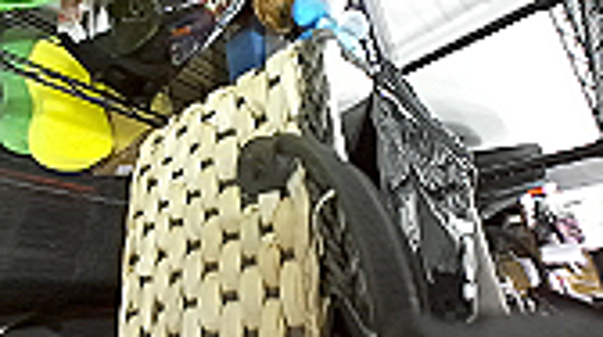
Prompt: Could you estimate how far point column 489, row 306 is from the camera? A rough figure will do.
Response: 37 cm.

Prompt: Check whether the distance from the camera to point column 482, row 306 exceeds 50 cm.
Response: No.

